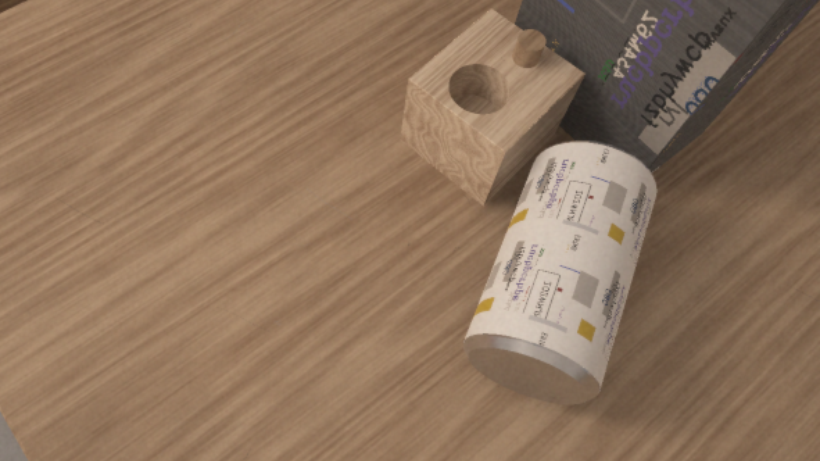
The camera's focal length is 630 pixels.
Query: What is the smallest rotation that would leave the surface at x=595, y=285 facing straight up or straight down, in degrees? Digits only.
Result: 20
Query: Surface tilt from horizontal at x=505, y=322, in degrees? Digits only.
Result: 38
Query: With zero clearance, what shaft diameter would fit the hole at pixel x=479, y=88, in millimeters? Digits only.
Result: 33
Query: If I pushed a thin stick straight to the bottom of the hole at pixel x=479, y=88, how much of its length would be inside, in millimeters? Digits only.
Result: 26
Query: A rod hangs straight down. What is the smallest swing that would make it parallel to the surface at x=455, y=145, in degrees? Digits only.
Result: 0
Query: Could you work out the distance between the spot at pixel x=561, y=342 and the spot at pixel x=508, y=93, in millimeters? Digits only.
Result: 143
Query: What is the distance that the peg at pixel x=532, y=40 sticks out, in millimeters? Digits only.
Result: 13
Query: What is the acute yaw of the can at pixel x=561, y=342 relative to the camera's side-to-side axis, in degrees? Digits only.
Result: 68
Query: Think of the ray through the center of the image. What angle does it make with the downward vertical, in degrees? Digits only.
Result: 27
